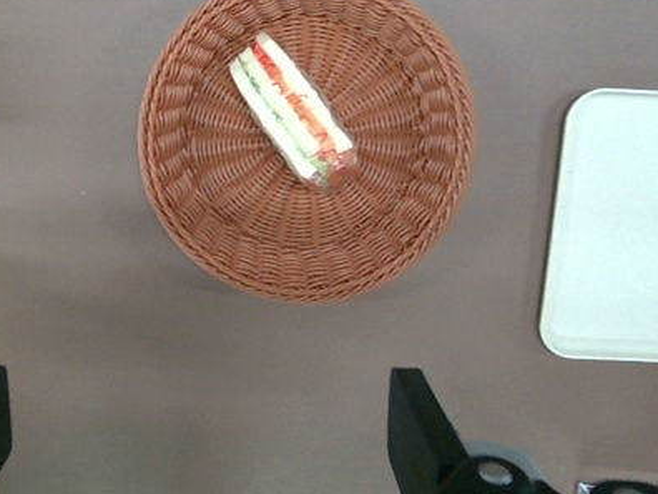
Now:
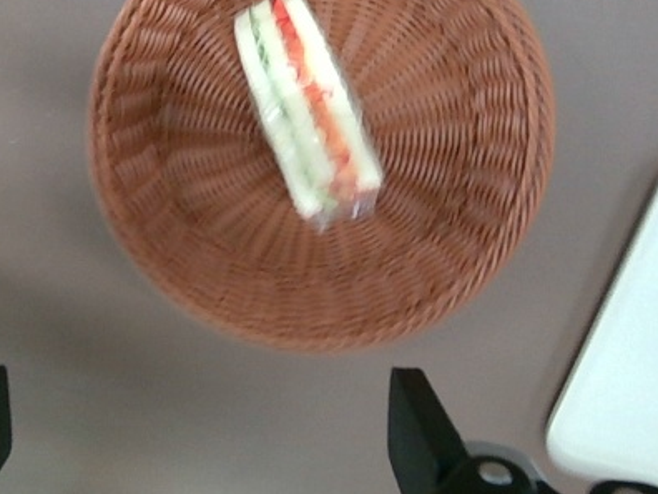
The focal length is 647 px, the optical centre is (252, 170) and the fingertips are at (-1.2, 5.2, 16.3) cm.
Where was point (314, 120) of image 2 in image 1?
[299, 115]
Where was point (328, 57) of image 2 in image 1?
[299, 74]
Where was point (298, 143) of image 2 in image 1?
[291, 133]
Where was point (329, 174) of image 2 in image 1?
[316, 145]
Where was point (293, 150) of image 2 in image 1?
[288, 137]
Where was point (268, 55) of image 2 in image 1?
[258, 82]
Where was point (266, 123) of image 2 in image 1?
[267, 127]
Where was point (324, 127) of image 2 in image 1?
[306, 117]
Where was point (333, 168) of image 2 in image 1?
[318, 142]
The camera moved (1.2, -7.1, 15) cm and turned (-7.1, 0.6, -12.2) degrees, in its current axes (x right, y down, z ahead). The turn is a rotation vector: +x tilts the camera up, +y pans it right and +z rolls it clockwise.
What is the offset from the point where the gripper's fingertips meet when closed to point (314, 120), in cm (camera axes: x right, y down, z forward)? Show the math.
Same point in image 1: (299, 115)
Lens distortion: small
Without the rotation = (299, 115) rotated by (7.1, -0.6, 12.2) degrees = (312, 44)
Disparity in y = 44 - 120 = -76 px
Pixels from centre = 44 - 170 = -126 px
Depth = (focal length · move down - pixels from centre · move ahead) / disparity = (647 · (-7.1) - (-126) · 15) / (-76) = (-4593.7 - (-1890)) / (-76) = -2703.7 / (-76) = 35.6 cm
Right of the camera = (x - centre x) · depth / focal length = (314 - 252) · 35.6 / 647 = 3.4 cm
Down from the camera = (y - centre y) · depth / focal length = (120 - 170) · 35.6 / 647 = -2.8 cm
From the fingertips = (right, down, depth) - fingertips = (3.4, -2.8, 35.6) - (-1.2, 5.2, 16.3) = (4.6, -8.0, 19.3) cm
Between the fingers? no
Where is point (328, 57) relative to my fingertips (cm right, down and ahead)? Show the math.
Same point in image 1: (299, 74)
Lens distortion: small
Without the rotation = (299, 74) rotated by (7.1, -0.6, 12.2) degrees = (322, 3)
Disparity in y = 3 - 57 = -54 px
Pixels from centre = 3 - 170 = -167 px
Depth = (focal length · move down - pixels from centre · move ahead) / disparity = (647 · (-7.1) - (-167) · 15) / (-54) = (-4593.7 - (-2505)) / (-54) = -2088.7 / (-54) = 38.7 cm
Right of the camera = (x - centre x) · depth / focal length = (328 - 252) · 38.7 / 647 = 4.5 cm
Down from the camera = (y - centre y) · depth / focal length = (57 - 170) · 38.7 / 647 = -6.8 cm
From the fingertips = (right, down, depth) - fingertips = (4.5, -6.8, 38.7) - (-1.2, 5.2, 16.3) = (5.7, -12.0, 22.4) cm
Between the fingers? no
